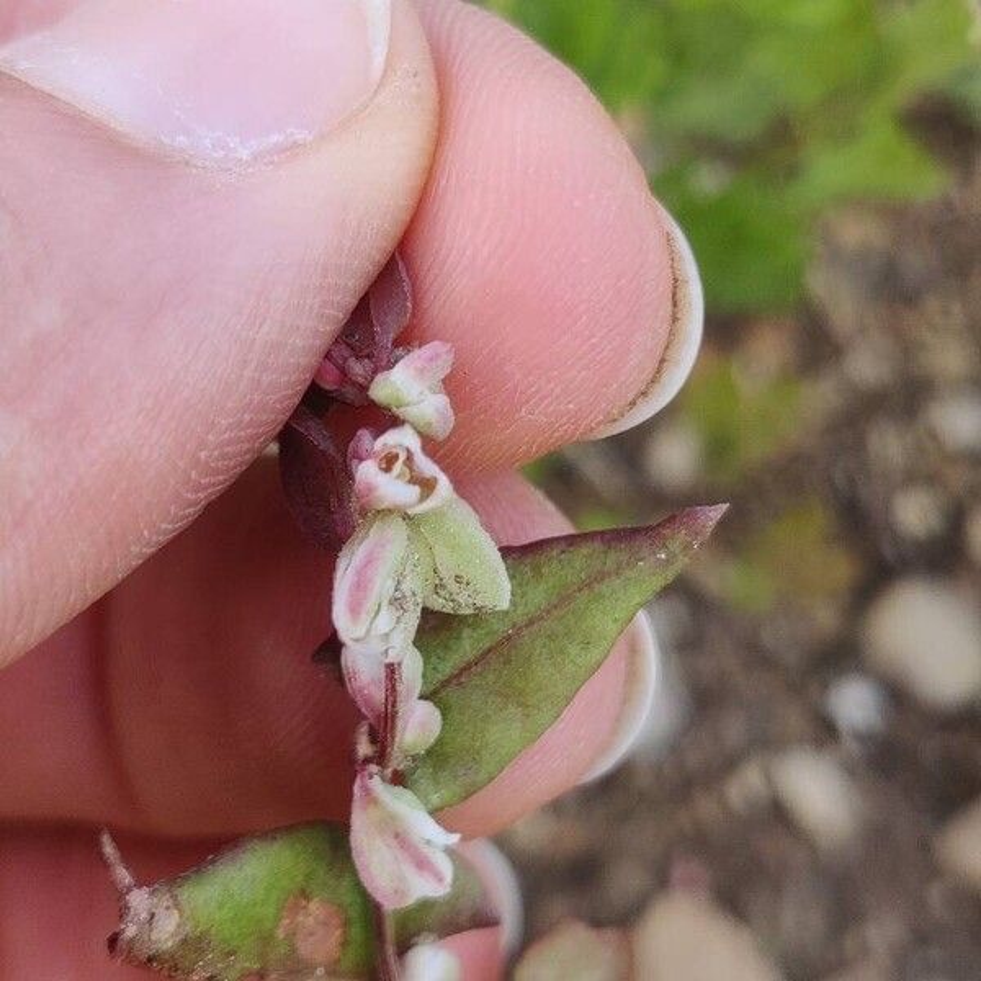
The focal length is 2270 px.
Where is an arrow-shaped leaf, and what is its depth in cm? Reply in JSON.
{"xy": [278, 913], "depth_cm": 9.3}
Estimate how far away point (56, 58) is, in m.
0.102
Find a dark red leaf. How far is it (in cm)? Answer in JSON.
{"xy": [316, 479], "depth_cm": 9.8}
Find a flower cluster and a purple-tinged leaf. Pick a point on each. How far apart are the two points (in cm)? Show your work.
Flower cluster: at (386, 622), depth ≈ 9.0 cm
Purple-tinged leaf: at (537, 646), depth ≈ 9.6 cm
Offset in the image plane ≈ 0.6 cm
Depth offset = 9.6 − 9.0 = 0.6 cm
Distance = √(offset in the image plane² + depth offset²) = √(0.6² + 0.6²) = 0.8 cm
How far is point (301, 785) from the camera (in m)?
0.125
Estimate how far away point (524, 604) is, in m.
0.096
